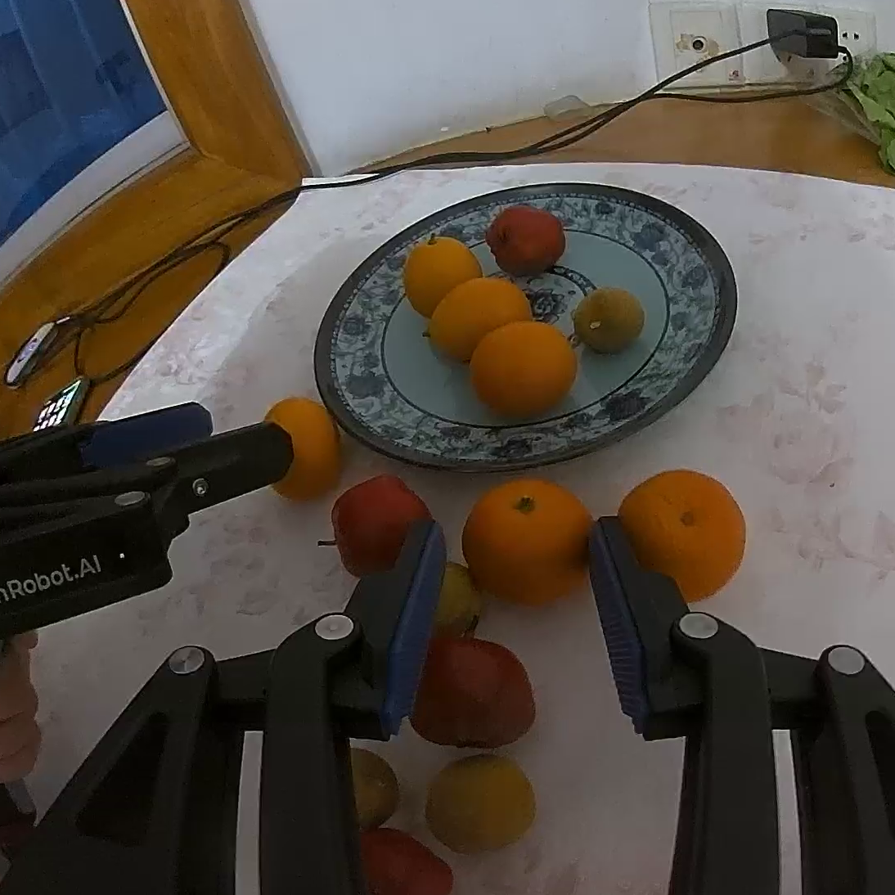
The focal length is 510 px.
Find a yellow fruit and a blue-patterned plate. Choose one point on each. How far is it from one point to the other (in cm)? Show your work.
Yellow fruit: at (438, 264), depth ≈ 19.5 cm
Blue-patterned plate: at (393, 393), depth ≈ 19.2 cm
Offset in the image plane ≈ 5.4 cm
Depth offset = 19.5 - 19.2 = 0.3 cm
Total distance = √(offset in the image plane² + depth offset²) = √(5.4² + 0.3²) = 5.4 cm
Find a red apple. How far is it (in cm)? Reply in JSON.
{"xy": [375, 515], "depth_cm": 13.4}
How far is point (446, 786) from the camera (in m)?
0.090
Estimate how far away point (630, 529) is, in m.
0.118
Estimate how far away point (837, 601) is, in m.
0.115
